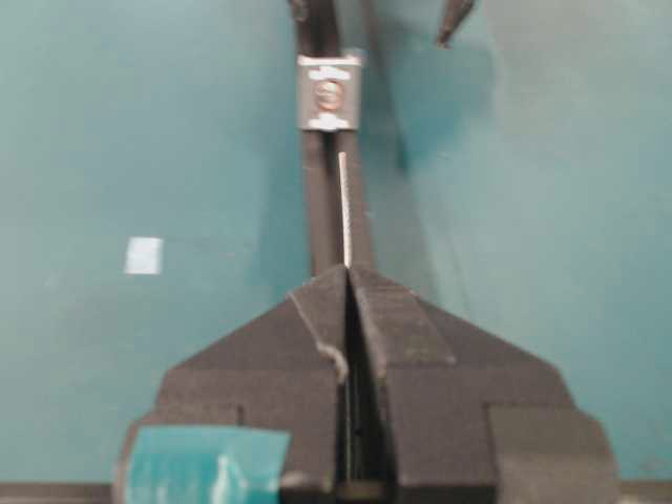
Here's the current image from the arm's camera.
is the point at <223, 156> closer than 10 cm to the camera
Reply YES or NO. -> NO
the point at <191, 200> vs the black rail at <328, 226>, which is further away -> point at <191, 200>
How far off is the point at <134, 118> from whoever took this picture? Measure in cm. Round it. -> 30
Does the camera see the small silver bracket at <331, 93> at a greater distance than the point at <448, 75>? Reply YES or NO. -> NO
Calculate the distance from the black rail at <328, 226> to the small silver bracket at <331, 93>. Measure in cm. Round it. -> 5
